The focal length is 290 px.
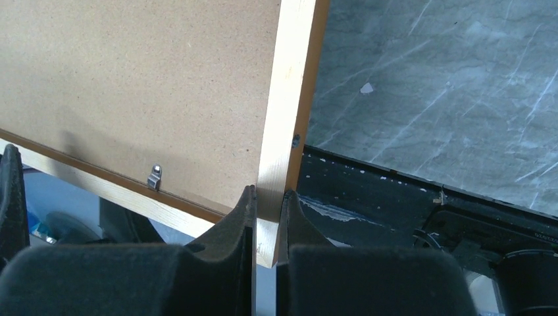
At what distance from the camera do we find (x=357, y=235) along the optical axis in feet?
1.085

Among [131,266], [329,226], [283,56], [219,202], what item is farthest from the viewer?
[329,226]

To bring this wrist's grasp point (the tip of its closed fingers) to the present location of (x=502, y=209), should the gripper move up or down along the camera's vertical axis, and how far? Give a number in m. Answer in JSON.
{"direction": "down", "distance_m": 0.029}

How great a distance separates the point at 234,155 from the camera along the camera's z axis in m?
0.160

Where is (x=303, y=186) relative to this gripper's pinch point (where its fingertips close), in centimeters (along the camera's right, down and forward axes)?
(2.7, 1.5, 17.5)

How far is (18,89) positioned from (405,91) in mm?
303

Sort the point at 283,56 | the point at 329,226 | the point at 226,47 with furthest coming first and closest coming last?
the point at 329,226 > the point at 226,47 > the point at 283,56

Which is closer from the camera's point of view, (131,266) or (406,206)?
(131,266)

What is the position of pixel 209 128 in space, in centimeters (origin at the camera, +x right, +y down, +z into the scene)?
(-4.3, -1.6, 16.3)

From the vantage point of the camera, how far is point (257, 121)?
0.150 m

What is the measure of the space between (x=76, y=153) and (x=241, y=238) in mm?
197

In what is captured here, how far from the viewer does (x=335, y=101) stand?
0.252 meters

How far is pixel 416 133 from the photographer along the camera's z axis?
0.243 metres

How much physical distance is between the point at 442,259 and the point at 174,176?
17.1 cm

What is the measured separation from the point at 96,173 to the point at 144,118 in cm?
5.7

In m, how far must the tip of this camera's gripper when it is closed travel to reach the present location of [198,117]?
0.062

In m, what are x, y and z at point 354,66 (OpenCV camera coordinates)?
(0.057, -0.073, 0.230)

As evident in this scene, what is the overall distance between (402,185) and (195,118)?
20.6 cm

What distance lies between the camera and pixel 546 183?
229 millimetres

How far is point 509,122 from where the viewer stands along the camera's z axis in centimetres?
21.3

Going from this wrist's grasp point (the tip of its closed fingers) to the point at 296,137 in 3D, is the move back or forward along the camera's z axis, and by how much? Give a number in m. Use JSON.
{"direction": "back", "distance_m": 0.022}

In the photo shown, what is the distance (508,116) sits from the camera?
0.211 metres

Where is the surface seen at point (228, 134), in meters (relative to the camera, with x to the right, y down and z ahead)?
(-0.031, -0.012, 0.159)

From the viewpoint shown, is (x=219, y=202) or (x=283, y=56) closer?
(x=283, y=56)

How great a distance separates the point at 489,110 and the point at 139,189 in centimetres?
25.7

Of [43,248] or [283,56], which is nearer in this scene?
[43,248]

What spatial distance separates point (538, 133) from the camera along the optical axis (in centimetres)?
21.0
